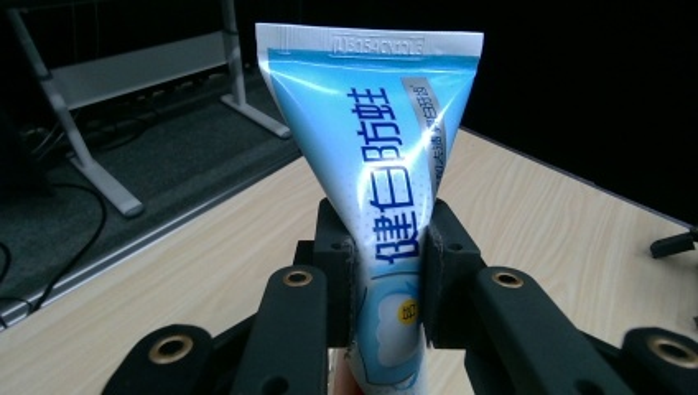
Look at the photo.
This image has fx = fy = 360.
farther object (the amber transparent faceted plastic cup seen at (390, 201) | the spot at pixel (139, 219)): Not in the image
nearer to lens (the spot at pixel (586, 175) / the spot at pixel (68, 150)): The spot at pixel (586, 175)
